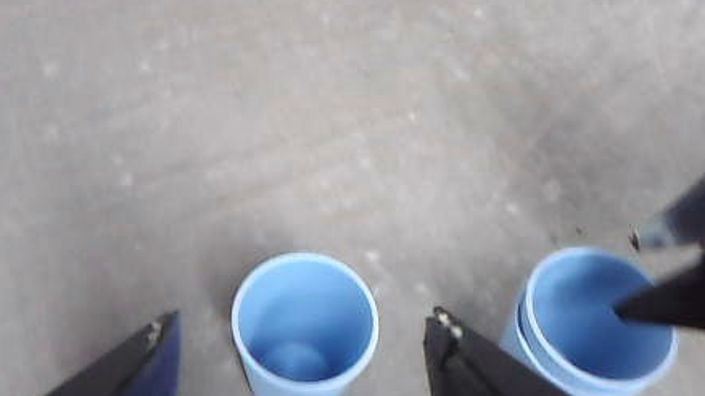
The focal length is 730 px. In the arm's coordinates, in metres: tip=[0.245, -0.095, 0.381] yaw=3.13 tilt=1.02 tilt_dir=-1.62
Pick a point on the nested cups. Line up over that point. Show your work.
Nested cups: pixel (593, 322)
Going straight down, the gripper lands: below the image
Gap right in the image ≈ 0.194 m
Gap up in the image ≈ 0.162 m
Image right, in the arm's axes = (cos(yaw), sin(yaw)) = (cos(3.13), sin(3.13)) = (-1.000, 0.012)
Image up, in the arm's axes = (-sin(yaw), cos(yaw)) = (-0.012, -1.000)
Move = gap right · image right + gap up · image up = 0.194 · (-1.000, 0.012) + 0.162 · (-0.012, -1.000) = (-0.196, -0.160) m
Goal = tip + move = (0.245, -0.095) + (-0.196, -0.160) = (0.049, -0.255) m
Distance to move = √((-0.196)² + (-0.160)²) = 0.253 m
Already lined up (within 0.02 m)? 0.253 ≥ 0.02, so no
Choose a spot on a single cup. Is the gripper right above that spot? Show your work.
Single cup: pixel (306, 340)
Going straight down, the gripper lands: below the image
Gap right in the image ≈ 0.018 m
Gap up in the image ≈ 0.175 m
Image right, in the arm's axes = (cos(yaw), sin(yaw)) = (cos(3.13), sin(3.13)) = (-1.000, 0.012)
Image up, in the arm's axes = (-sin(yaw), cos(yaw)) = (-0.012, -1.000)
Move = gap right · image right + gap up · image up = 0.018 · (-1.000, 0.012) + 0.175 · (-0.012, -1.000) = (-0.020, -0.175) m
Goal = tip + move = (0.245, -0.095) + (-0.020, -0.175) = (0.225, -0.270) m
Distance to move = √((-0.020)² + (-0.175)²) = 0.176 m
Lined up (within 0.02 m)? 0.176 ≥ 0.02, so no
